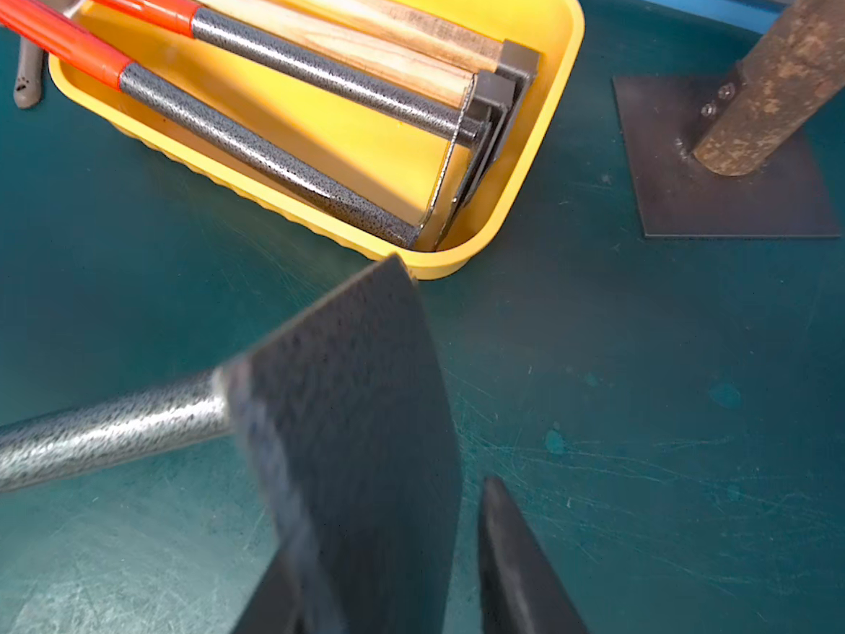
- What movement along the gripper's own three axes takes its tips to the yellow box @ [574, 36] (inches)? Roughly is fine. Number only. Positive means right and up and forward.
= (+5, +2, +12)
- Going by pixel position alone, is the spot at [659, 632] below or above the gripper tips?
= below
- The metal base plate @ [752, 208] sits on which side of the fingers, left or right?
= right
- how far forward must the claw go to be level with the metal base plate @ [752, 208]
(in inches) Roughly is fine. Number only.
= 11
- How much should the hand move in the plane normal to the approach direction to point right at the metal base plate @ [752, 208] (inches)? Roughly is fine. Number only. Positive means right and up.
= (+11, -2)
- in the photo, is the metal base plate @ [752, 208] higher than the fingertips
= yes
